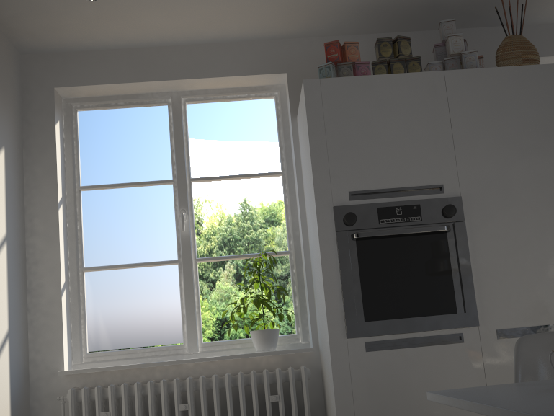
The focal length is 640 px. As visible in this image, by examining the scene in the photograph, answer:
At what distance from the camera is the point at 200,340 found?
3474mm

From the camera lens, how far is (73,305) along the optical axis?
3485 mm

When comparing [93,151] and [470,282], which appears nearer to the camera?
[470,282]

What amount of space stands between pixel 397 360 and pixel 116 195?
1845 mm

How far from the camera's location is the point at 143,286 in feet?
11.7

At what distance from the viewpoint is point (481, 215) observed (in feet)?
9.76

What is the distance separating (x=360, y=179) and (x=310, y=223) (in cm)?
39

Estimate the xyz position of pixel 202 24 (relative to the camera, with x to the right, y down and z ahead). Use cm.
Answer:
(-40, -97, 348)

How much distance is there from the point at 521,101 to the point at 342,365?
1545 millimetres

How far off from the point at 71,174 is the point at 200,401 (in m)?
1.46

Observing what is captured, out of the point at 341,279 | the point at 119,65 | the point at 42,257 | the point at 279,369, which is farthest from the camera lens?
the point at 119,65

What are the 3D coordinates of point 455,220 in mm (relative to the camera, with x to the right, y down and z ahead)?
(832, 57, 2953)

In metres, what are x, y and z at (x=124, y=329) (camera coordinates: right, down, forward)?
(-0.84, 0.67, 3.50)

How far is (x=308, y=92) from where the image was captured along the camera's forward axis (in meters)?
3.09

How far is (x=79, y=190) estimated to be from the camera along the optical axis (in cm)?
365

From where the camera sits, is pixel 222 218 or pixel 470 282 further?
pixel 222 218

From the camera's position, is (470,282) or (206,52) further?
(206,52)

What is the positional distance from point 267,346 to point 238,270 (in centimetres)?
892

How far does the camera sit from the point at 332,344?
2.82 m

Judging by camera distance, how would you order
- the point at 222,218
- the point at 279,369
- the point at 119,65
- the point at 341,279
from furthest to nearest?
1. the point at 222,218
2. the point at 119,65
3. the point at 279,369
4. the point at 341,279

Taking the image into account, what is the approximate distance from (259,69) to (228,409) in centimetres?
186

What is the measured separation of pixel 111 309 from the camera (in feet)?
11.5

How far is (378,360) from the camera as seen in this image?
2808mm
